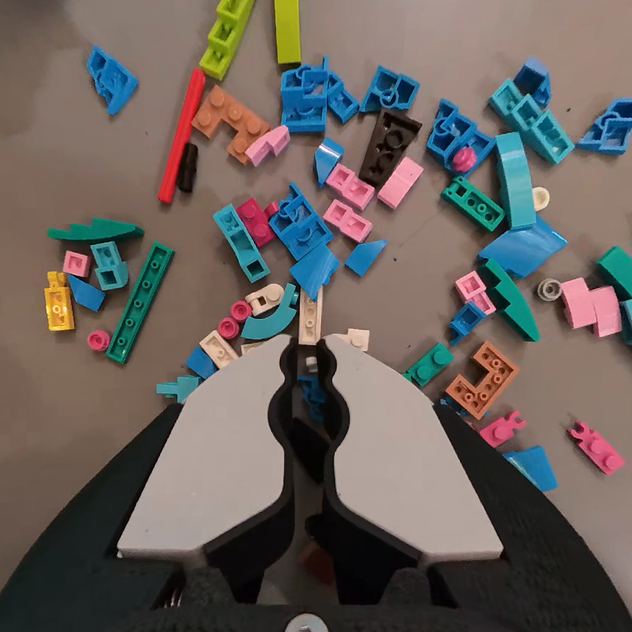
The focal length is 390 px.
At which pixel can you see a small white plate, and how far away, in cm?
(309, 314), 14.7 cm

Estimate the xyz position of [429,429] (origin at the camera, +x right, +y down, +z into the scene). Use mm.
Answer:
(25, 26, 86)

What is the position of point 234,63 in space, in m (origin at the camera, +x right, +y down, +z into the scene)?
(-0.030, -0.089, 0.156)

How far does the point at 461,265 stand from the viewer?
0.149 metres

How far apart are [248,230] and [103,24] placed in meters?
0.091

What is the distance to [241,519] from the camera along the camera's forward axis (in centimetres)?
6.4

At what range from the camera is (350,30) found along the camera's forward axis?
0.155 metres

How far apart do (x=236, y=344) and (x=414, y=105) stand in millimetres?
108

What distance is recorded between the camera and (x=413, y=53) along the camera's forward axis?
0.154m

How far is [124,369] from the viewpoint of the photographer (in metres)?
0.153

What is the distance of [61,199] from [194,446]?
0.415 ft

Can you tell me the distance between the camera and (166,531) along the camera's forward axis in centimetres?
6.2

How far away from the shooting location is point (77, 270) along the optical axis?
0.496 feet

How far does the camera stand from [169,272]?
154mm

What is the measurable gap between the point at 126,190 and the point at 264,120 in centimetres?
5.8
